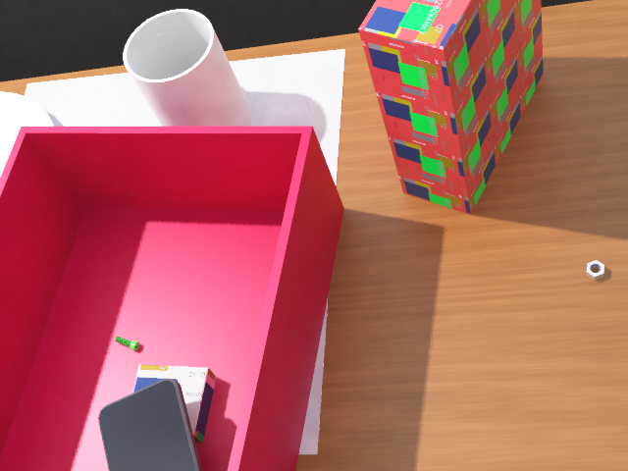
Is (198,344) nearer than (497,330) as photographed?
No

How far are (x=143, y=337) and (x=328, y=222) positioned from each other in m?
0.187

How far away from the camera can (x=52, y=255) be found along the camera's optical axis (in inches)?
31.68

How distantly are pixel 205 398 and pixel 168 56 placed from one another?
33.0 centimetres

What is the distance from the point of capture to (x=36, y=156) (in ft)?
2.547

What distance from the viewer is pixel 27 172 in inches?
30.12

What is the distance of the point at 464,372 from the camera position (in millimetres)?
689

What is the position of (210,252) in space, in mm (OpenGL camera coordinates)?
(-92, -15, -796)

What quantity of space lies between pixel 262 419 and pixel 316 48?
429 mm

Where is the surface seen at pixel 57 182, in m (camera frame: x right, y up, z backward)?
(-0.231, 0.048, -0.808)

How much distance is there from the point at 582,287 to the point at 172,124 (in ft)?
1.262

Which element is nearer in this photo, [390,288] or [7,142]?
[390,288]

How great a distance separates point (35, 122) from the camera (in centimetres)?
91.5

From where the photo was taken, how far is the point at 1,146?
92.4cm

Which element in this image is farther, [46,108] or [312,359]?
[46,108]

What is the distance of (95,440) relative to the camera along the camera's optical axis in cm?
72.9

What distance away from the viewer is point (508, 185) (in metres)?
0.764
